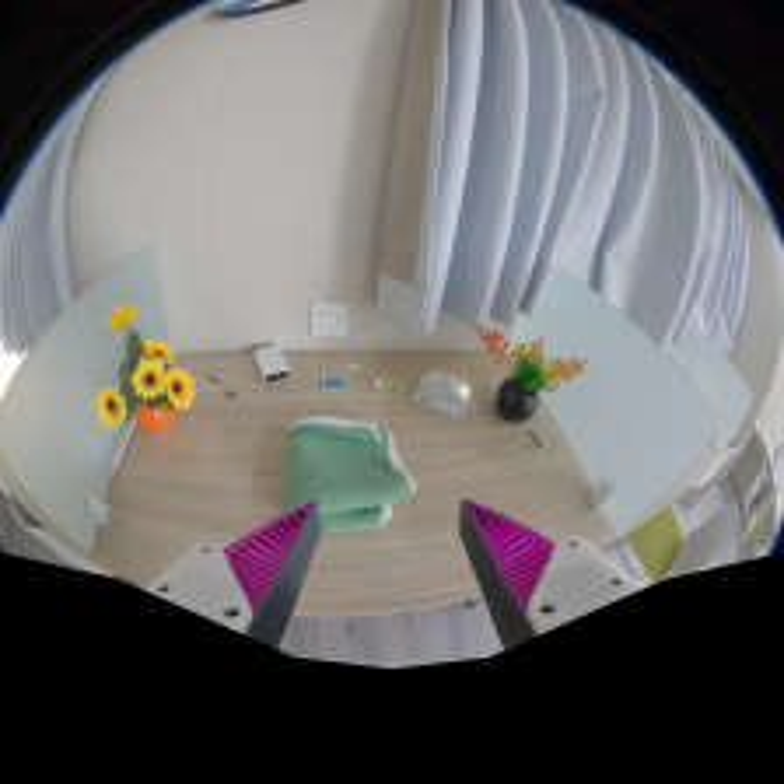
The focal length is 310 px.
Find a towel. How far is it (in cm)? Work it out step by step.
Position in the image: (355, 470)
Endpoints: (288, 474), (407, 474)
Apparent span = 407 - 288 = 119 px
True span ~ 18.3 cm
Distance = focal length * true span / apparent span = 310 * 18.3 / 119 = 47.7 cm
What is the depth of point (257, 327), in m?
0.704
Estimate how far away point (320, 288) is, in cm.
67.1
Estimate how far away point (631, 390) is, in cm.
44.6
